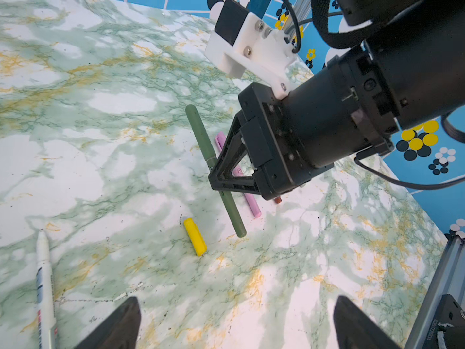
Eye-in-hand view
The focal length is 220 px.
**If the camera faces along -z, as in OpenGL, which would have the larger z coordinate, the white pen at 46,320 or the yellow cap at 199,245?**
The white pen.

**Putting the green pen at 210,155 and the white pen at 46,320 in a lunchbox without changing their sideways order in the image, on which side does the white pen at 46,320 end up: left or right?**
Left.

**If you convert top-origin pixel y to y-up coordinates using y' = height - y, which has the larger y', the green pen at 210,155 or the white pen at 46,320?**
The green pen.

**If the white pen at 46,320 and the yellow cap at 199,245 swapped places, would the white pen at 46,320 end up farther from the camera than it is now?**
Yes.

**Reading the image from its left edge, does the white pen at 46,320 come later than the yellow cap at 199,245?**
No.

